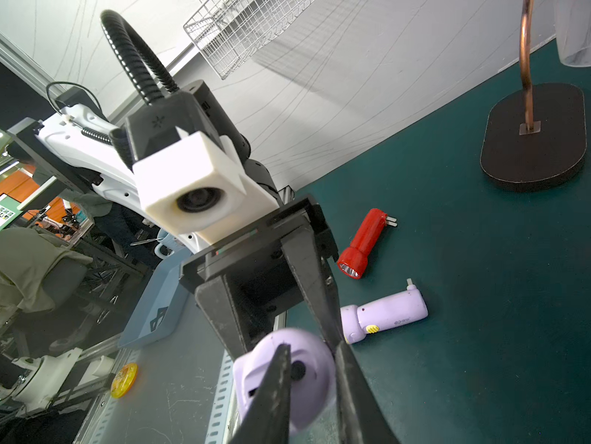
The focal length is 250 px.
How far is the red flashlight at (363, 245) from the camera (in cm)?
42.8
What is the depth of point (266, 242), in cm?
15.3
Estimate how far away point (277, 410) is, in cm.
6.5
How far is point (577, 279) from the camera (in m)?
0.268
